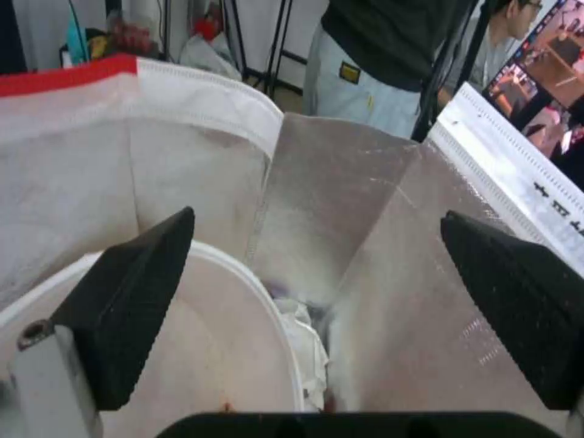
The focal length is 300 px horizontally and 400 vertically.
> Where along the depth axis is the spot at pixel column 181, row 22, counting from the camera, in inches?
Around 65.8 inches.
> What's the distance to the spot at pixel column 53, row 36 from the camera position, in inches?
About 33.0 inches from the camera.
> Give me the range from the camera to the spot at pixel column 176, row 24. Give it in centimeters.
The spot at pixel column 176, row 24 sits about 160.9 centimeters away.
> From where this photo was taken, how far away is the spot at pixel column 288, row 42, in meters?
It's about 2.447 meters away.
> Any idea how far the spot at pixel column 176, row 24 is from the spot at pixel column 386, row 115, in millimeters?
About 1362 millimeters.
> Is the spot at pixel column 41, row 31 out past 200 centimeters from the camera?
No.
